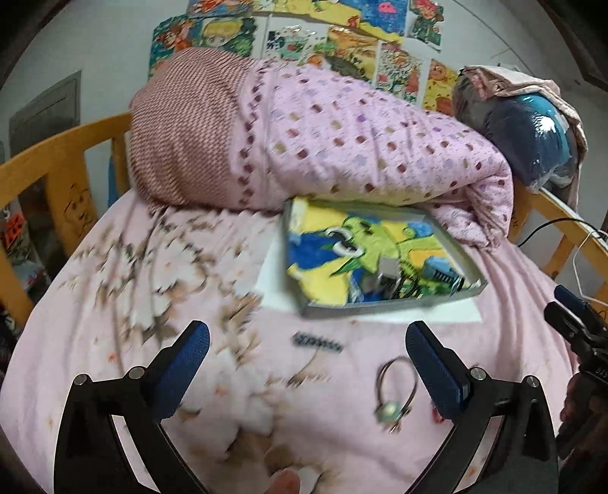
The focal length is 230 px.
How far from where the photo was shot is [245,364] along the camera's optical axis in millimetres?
218

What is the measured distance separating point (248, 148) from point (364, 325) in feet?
1.075

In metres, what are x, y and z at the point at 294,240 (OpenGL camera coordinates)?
(-0.016, 0.024, -0.363)

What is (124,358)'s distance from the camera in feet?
0.585

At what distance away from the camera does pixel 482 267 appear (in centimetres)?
41.3

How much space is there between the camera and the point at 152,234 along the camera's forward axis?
1.072 feet

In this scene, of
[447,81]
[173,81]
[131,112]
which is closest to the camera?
[173,81]

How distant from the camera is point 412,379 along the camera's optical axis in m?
0.225

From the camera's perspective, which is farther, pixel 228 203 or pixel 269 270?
pixel 228 203

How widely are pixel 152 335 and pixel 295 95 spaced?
1.501ft

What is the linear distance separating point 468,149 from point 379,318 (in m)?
0.401

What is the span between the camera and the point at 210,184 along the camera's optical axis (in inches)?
15.15

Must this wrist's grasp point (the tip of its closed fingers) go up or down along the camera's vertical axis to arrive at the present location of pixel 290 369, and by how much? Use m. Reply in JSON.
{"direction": "down", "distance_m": 0.084}

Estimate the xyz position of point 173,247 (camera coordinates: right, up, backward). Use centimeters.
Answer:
(-21.5, 1.4, -33.8)

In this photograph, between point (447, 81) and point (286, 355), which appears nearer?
point (286, 355)

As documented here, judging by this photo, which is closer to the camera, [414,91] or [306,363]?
[306,363]

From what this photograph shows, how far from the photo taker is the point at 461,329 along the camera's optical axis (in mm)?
288

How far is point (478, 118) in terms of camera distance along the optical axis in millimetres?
510

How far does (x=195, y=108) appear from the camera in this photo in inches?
12.97

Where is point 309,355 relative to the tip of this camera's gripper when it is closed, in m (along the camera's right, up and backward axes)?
(0.005, -0.074, -0.111)

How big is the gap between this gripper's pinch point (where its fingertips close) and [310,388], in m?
0.126

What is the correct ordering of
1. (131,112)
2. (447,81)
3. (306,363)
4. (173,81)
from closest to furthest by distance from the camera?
(306,363) → (173,81) → (131,112) → (447,81)

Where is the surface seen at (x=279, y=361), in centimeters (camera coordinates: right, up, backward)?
(-2.8, -11.2, -23.0)

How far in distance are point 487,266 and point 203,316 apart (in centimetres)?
56.4

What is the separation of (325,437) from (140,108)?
0.614 meters

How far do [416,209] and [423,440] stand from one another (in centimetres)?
47.9

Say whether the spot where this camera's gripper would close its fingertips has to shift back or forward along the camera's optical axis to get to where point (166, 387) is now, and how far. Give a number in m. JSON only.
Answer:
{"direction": "back", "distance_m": 0.069}
